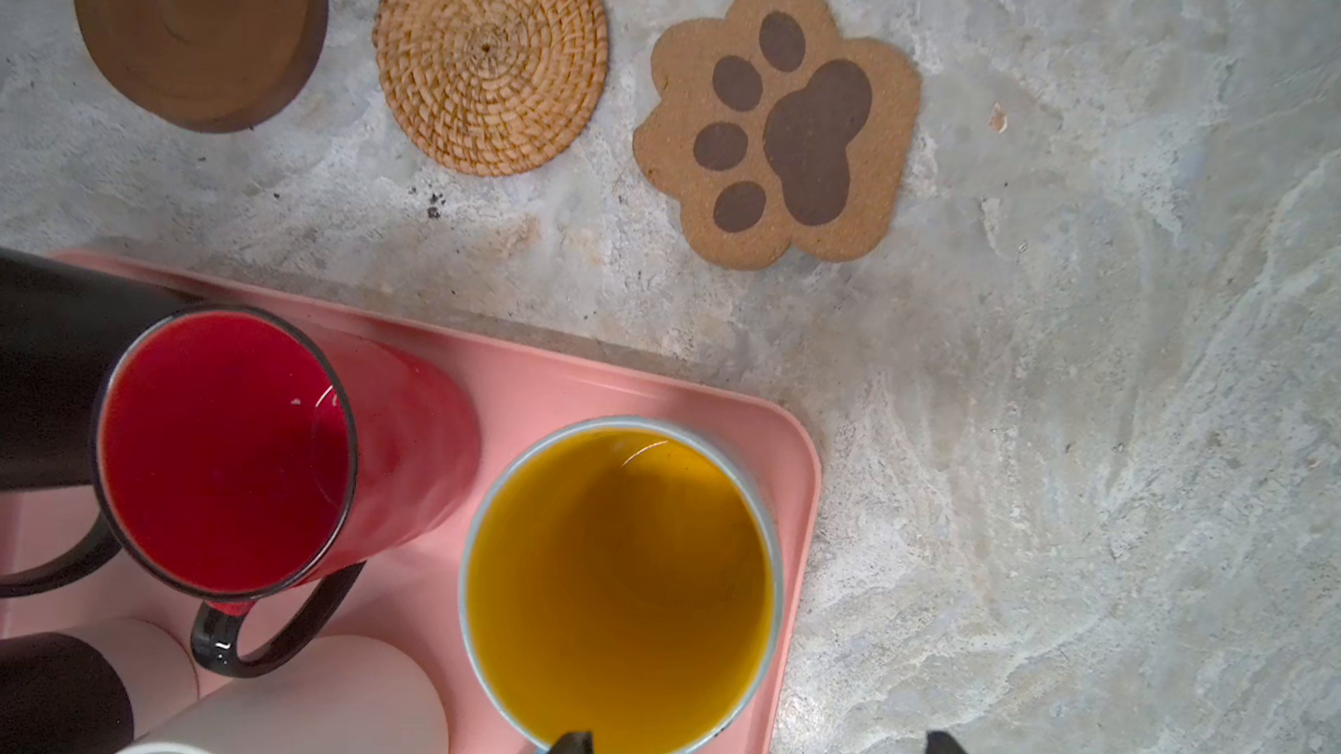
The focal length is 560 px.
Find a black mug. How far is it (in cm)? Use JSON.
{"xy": [118, 701], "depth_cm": 23.3}
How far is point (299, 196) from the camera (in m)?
0.265
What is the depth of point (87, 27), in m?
0.256
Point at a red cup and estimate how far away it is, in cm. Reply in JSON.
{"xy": [261, 504], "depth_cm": 22.2}
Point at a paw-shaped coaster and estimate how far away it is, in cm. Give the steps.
Pixel: (774, 136)
Edge pixels: (660, 101), (906, 157)
Size in pixels = √((906 - 660)² + (157 - 101)²) = 252 px
Real size ≈ 11.3 cm
Distance = focal length × real size / size in pixels = 560 × 11.3 / 252 = 25.1 cm
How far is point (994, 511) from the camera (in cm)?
25.6
